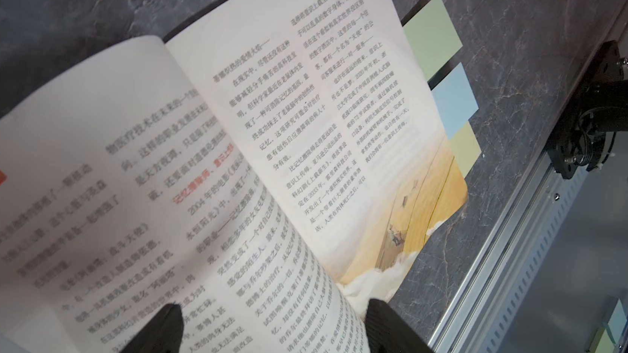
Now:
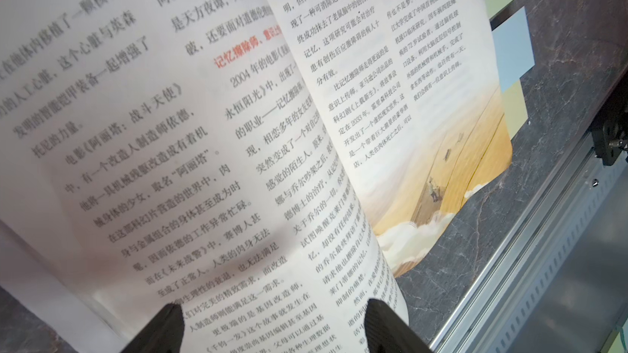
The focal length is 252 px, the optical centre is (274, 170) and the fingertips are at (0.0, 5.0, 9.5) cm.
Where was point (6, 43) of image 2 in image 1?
[7, 214]
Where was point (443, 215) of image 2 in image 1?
[407, 255]
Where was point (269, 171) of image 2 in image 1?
[228, 272]
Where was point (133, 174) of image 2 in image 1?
[116, 292]
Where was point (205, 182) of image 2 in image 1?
[175, 290]
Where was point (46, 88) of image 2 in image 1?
[41, 240]
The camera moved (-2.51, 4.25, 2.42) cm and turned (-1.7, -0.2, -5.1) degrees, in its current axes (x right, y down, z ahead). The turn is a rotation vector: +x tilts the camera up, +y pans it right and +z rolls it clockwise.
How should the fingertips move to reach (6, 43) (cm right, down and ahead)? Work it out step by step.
Same point in image 1: (7, 214)
Lens distortion: small, but non-square pixels can throw off triangulation
Depth by eye ≈ 8.1 cm
Right of the camera ≈ -8.7 cm
Down from the camera ≈ -3.8 cm
Offset = (right, down, depth) - fingertips = (-8.7, -3.8, 8.1) - (0.0, 5.0, 9.5) = (-8.7, -8.8, -1.4) cm
Between the fingers? no
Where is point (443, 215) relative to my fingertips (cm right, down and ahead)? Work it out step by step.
Same point in image 1: (407, 255)
Lens distortion: small
With the camera's turn undone = (407, 255) rotated by (1.7, 0.2, 5.1) degrees = (399, 258)
Disparity in x = 399 - 443 = -44 px
Pixels from centre = 399 - 274 = 125 px
Depth = (focal length · move right - pixels from centre · move ahead) / disparity = (252 · (-2.51) - 125 · 2.42) / (-44) = (-632.52 - 302.5) / (-44) = -935.02 / (-44) = 21.3 cm
Right of the camera ≈ 14.3 cm
Down from the camera ≈ 3.6 cm
Offset = (right, down, depth) - fingertips = (14.3, 3.6, 21.3) - (0.0, 5.0, 9.5) = (14.3, -1.4, 11.8) cm
Between the fingers? no
